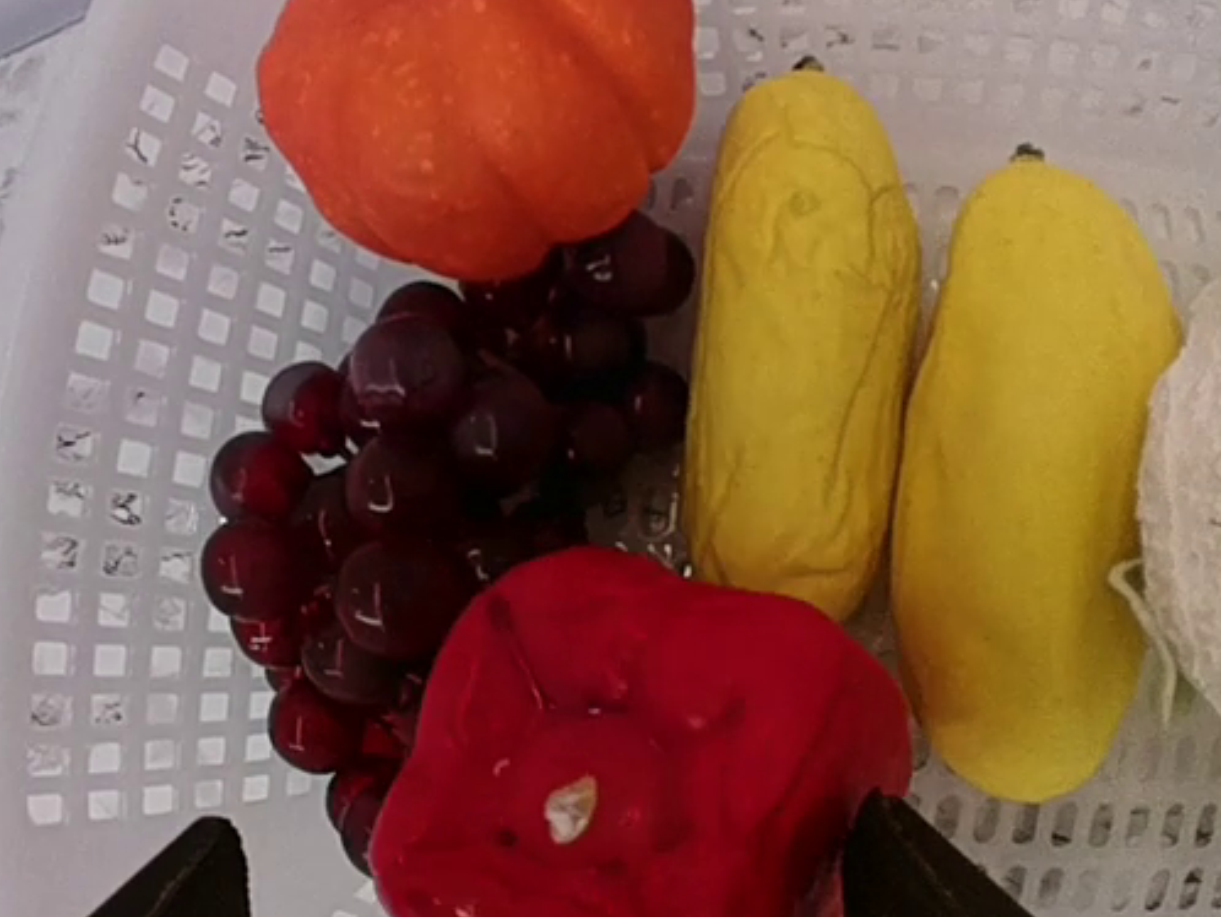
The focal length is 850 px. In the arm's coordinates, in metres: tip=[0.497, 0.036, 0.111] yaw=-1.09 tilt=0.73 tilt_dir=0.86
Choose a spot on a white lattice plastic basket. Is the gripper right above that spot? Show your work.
White lattice plastic basket: at (1124, 13)
Spot straight below the gripper: (538, 866)
Gap right in the picture ≈ 0.118 m
Gap up in the picture ≈ 0.146 m
Picture right, in the arm's axes = (cos(yaw), sin(yaw)) = (cos(-1.09), sin(-1.09)) = (0.462, -0.887)
Picture up, in the arm's axes = (-sin(yaw), cos(yaw)) = (0.887, 0.462)
Move = gap right × picture right + gap up × picture up = 0.118 × (0.462, -0.887) + 0.146 × (0.887, 0.462) = (0.184, -0.037) m
Goal = tip + move = (0.497, 0.036) + (0.184, -0.037) = (0.681, -0.001) m
Distance to move = √(0.184² + (-0.037)²) = 0.188 m
Lined up (within 0.02 m)? 0.188 ≥ 0.02, so no
